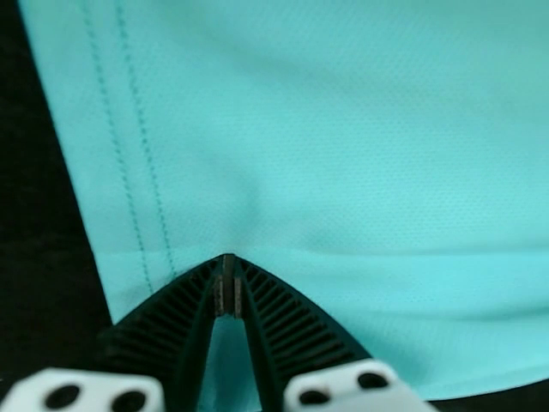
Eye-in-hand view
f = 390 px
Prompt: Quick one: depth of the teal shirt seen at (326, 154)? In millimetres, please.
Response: About 117mm.

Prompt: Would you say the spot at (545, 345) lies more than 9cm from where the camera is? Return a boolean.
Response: True

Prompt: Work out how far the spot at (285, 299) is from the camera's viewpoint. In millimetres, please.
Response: About 101mm.

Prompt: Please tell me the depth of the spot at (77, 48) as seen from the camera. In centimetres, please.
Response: About 10.5cm.

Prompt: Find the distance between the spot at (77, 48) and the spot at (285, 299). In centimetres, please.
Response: About 8.6cm.

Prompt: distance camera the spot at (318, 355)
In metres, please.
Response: About 0.083m.

